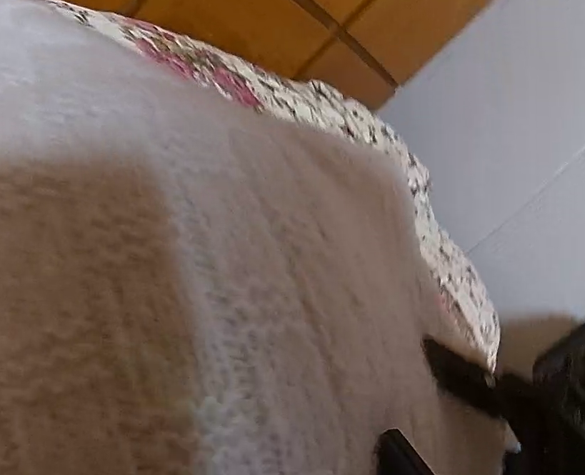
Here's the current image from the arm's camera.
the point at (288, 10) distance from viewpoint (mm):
648
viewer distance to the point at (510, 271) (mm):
980
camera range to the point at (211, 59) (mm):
474
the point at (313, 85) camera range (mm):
800
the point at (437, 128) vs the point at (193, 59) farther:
point at (437, 128)
